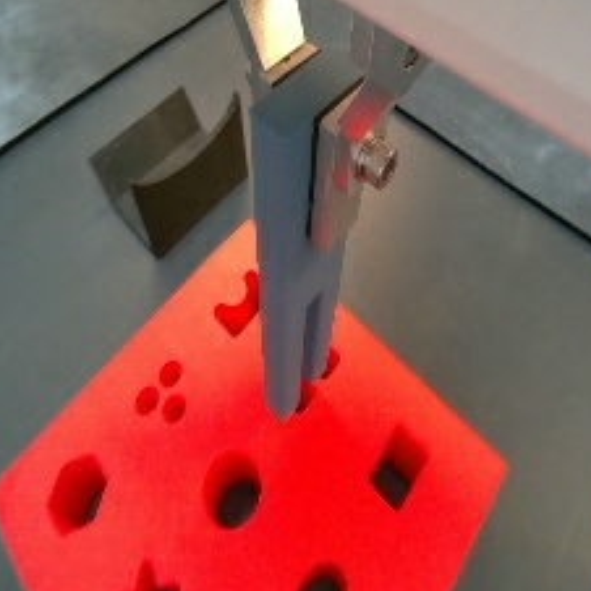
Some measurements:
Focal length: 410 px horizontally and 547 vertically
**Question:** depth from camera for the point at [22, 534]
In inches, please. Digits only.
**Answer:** 9.3

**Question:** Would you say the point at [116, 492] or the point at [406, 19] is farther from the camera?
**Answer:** point at [116, 492]

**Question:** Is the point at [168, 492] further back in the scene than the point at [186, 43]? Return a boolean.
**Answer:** false

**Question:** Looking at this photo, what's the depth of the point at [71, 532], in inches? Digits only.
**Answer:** 9.4

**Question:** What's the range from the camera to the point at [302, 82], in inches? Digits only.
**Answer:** 5.0

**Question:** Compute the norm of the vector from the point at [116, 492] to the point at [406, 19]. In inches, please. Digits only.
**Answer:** 9.9

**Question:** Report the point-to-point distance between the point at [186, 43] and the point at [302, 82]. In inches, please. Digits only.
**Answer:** 19.3

